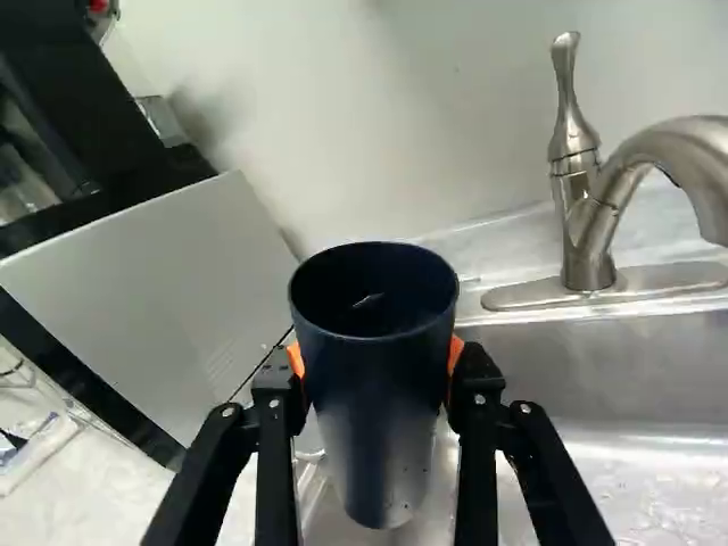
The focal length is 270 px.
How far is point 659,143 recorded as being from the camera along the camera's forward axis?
0.151 meters

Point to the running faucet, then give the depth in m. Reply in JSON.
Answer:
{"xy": [586, 239], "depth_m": 0.285}

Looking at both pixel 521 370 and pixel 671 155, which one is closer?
pixel 671 155

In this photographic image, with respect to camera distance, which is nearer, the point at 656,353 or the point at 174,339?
the point at 656,353

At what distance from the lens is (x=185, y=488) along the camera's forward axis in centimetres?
9.0

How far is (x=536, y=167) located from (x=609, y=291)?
0.192 meters

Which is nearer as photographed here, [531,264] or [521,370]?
[521,370]

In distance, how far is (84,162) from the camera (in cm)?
33.1

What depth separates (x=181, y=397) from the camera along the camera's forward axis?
36.4 centimetres

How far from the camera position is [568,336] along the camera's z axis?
33.7cm

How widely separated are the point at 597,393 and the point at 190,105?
838 mm

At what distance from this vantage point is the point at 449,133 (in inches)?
15.77

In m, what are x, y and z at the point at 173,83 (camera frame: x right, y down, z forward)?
(-0.389, -0.386, 0.518)

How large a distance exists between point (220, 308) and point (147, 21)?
21.21 inches

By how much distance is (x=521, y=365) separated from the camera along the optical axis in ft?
1.248

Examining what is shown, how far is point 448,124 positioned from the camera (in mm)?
395

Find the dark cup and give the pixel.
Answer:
(374, 398)

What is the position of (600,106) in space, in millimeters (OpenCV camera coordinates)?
(275, -215, 325)

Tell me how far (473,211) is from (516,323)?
196 millimetres
